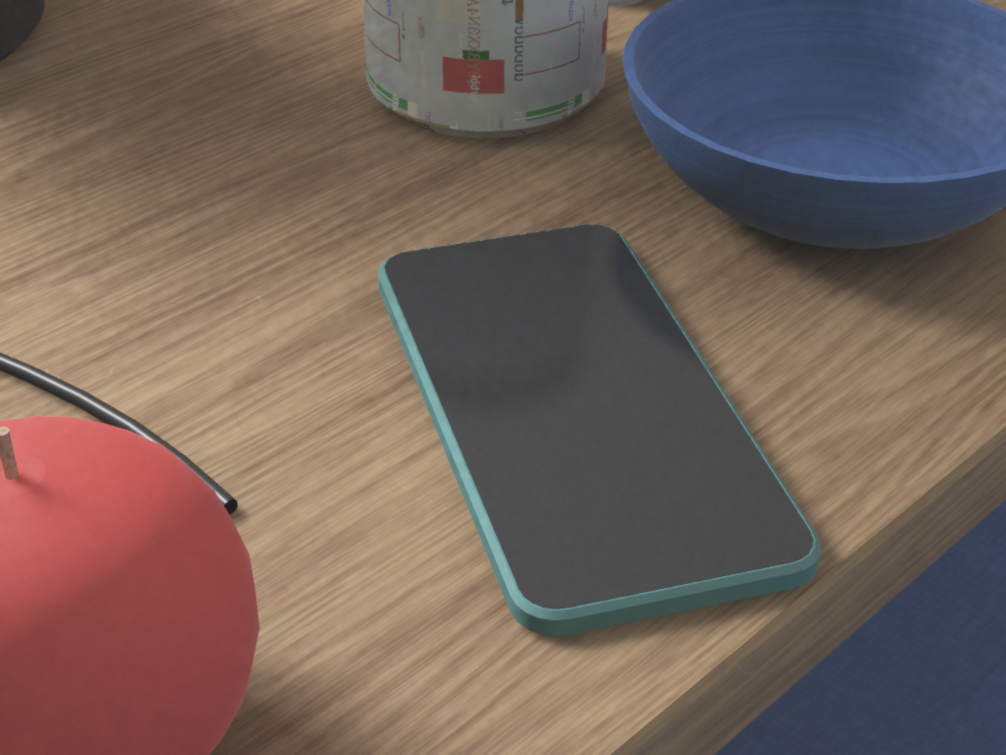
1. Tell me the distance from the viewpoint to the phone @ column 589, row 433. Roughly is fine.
The distance between the lens and the phone @ column 589, row 433 is 422 millimeters.
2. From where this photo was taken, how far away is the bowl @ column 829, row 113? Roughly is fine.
In camera coordinates, the bowl @ column 829, row 113 has a depth of 561 millimeters.
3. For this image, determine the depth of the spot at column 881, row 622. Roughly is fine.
The spot at column 881, row 622 sits 1239 millimeters from the camera.
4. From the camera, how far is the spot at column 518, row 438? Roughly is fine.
The depth of the spot at column 518, row 438 is 420 millimeters.
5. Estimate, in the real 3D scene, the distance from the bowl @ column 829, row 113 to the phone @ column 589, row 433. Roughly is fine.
The direct distance between the bowl @ column 829, row 113 and the phone @ column 589, row 433 works out to 194 millimeters.
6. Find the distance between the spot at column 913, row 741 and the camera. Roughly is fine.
From where the picture was taken, the spot at column 913, row 741 is about 1149 millimeters away.
